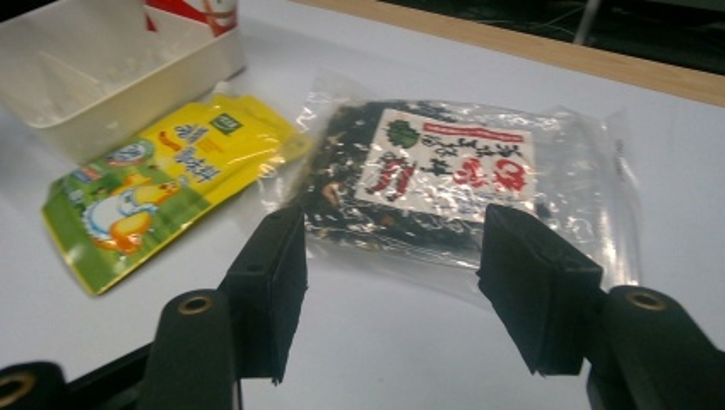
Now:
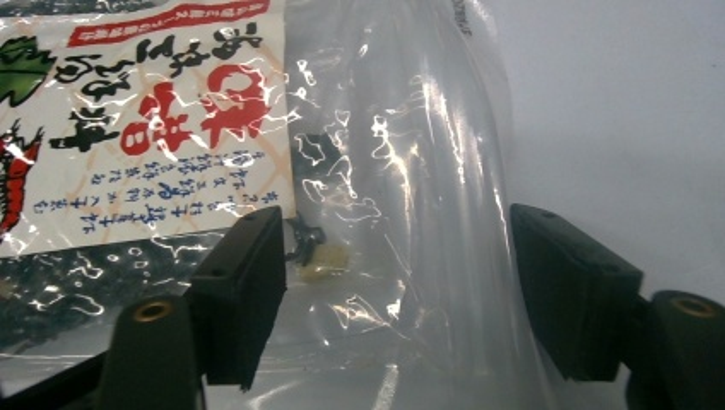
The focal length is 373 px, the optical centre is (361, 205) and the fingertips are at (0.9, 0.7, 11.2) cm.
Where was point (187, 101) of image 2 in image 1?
[486, 169]
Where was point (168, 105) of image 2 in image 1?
[477, 168]
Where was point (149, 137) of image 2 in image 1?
[467, 179]
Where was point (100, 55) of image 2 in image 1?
[440, 138]
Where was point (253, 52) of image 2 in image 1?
[519, 158]
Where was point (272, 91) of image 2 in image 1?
[528, 177]
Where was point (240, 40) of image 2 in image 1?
[510, 151]
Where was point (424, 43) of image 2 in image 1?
[603, 180]
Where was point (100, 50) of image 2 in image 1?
[439, 136]
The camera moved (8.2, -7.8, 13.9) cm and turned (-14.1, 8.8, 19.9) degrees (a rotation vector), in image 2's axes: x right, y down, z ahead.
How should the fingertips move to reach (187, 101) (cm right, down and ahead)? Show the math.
In image 1: (486, 169)
Lens distortion: small
With the camera's turn undone = (486, 169) rotated by (14.1, -8.8, -19.9) degrees = (396, 44)
Parallax in x = 396 - 187 = 209 px
Pixels from centre = 396 - 361 = 35 px
Depth = (focal length · move right - pixels from centre · move ahead) / parallax = (373 · 8.2 - 35 · 13.9) / 209 = (3058.6 - 486.5) / 209 = 2572.1 / 209 = 12.3 cm
Right of the camera = (x - centre x) · depth / focal length = (187 - 361) · 12.3 / 373 = -5.7 cm
Down from the camera = (y - centre y) · depth / focal length = (101 - 205) · 12.3 / 373 = -3.4 cm
Offset = (right, down, depth) - fingertips = (-5.7, -3.4, 12.3) - (0.9, 0.7, 11.2) = (-6.6, -4.1, 1.1) cm
Between the fingers? no
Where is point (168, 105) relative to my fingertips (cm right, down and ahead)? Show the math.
In image 1: (477, 168)
Lens distortion: small
With the camera's turn undone = (477, 168) rotated by (14.1, -8.8, -19.9) degrees = (387, 46)
Parallax in x = 387 - 168 = 219 px
Pixels from centre = 387 - 361 = 26 px
Depth = (focal length · move right - pixels from centre · move ahead) / parallax = (373 · 8.2 - 26 · 13.9) / 219 = (3058.6 - 361.4) / 219 = 2697.2 / 219 = 12.3 cm
Right of the camera = (x - centre x) · depth / focal length = (168 - 361) · 12.3 / 373 = -6.4 cm
Down from the camera = (y - centre y) · depth / focal length = (105 - 205) · 12.3 / 373 = -3.3 cm
Offset = (right, down, depth) - fingertips = (-6.4, -3.3, 12.3) - (0.9, 0.7, 11.2) = (-7.3, -4.0, 1.1) cm
Between the fingers? no
